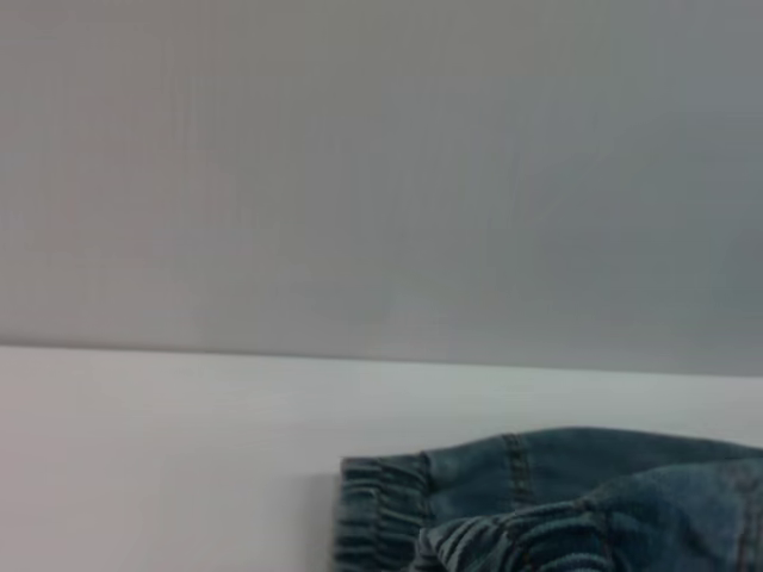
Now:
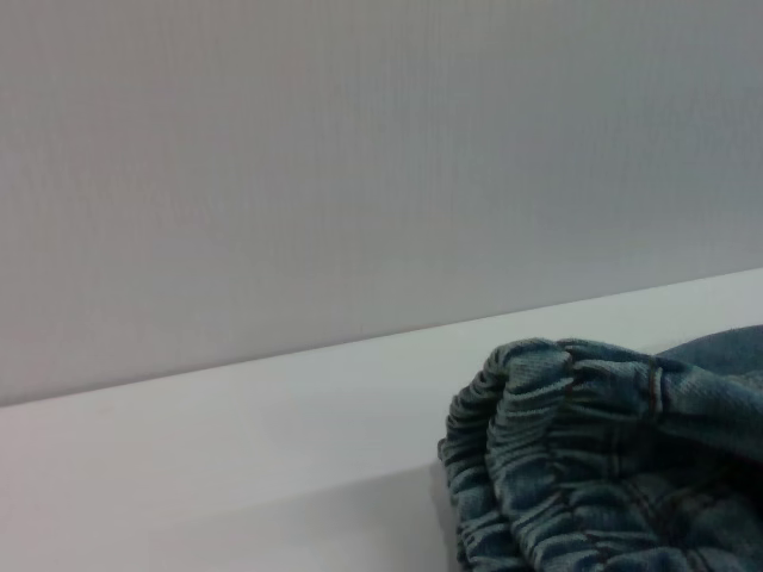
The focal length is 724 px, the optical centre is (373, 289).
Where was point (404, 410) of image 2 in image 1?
[387, 423]
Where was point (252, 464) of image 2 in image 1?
[270, 436]
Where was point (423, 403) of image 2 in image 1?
[402, 420]
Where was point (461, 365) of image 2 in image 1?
[436, 398]
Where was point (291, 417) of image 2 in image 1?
[303, 408]
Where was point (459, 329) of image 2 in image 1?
[441, 369]
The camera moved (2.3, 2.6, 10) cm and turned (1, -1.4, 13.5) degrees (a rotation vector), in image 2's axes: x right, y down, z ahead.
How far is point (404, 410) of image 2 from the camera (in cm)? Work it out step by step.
In image 1: (387, 423)
Lens distortion: small
Without the rotation = (387, 423) rotated by (-1, 1.4, -13.5) degrees = (437, 427)
Parallax in x = 437 − 404 = 33 px
Pixels from centre = 437 − 373 = 64 px
Depth = (focal length × move right − pixels from centre × move ahead) / parallax = (724 × 2.3 − 64 × 10) / 33 = (1665.2 − 640) / 33 = 1025.2 / 33 = 31.1 cm
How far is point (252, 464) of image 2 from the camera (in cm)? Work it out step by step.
In image 1: (270, 436)
Lens distortion: small
Without the rotation = (270, 436) rotated by (-1, 1.4, -13.5) degrees = (326, 467)
Parallax in x = 326 − 252 = 74 px
Pixels from centre = 326 − 373 = -47 px
Depth = (focal length × move right − pixels from centre × move ahead) / parallax = (724 × 2.3 − (-47) × 10) / 74 = (1665.2 − (-470)) / 74 = 2135.2 / 74 = 28.9 cm
